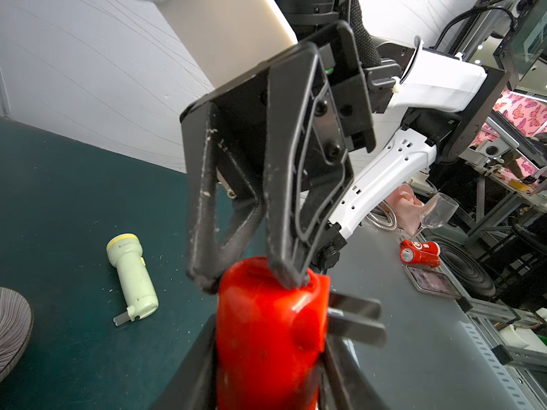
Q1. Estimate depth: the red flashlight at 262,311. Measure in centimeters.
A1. 6.9 centimeters.

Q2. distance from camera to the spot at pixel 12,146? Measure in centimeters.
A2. Roughly 45.9 centimeters from the viewpoint.

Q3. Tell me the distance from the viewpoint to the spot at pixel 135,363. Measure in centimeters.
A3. I'd estimate 28.3 centimeters.

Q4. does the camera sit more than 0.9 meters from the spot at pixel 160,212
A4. no

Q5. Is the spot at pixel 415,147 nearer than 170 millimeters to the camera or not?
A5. no

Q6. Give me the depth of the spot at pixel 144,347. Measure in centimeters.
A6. I'd estimate 29.8 centimeters.

